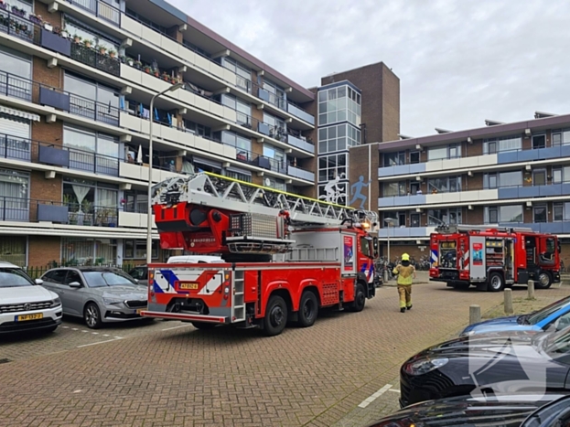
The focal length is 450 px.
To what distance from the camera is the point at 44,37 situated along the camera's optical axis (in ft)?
70.6

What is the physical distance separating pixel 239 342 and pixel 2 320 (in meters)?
4.69

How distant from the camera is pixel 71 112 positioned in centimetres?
2306

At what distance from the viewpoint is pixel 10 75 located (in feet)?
67.9

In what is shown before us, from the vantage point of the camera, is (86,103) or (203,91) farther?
(203,91)

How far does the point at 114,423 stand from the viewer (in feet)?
15.9

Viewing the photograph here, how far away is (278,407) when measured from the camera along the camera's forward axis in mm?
5314

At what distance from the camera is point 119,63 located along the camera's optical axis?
24.9 meters

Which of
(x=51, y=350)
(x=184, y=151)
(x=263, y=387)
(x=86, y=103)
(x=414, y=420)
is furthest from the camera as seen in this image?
(x=184, y=151)

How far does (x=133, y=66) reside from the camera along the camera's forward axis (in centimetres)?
2590

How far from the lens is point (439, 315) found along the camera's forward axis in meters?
12.8

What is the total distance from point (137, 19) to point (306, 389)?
27.5 m

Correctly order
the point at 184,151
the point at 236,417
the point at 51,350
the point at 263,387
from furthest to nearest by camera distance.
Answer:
the point at 184,151, the point at 51,350, the point at 263,387, the point at 236,417

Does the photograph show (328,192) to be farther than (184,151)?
Yes

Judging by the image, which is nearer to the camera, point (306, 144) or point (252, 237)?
point (252, 237)

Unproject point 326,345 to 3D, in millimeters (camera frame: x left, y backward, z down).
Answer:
(-805, -8864, 2572)

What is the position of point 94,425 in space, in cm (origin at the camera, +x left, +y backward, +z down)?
(200, -480, 223)

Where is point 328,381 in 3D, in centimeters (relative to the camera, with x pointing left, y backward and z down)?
(-61, -633, 235)

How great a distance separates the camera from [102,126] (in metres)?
24.0

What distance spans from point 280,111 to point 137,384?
34.4 metres

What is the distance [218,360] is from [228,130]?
26.9m

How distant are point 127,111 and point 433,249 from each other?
1820cm

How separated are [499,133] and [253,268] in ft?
112
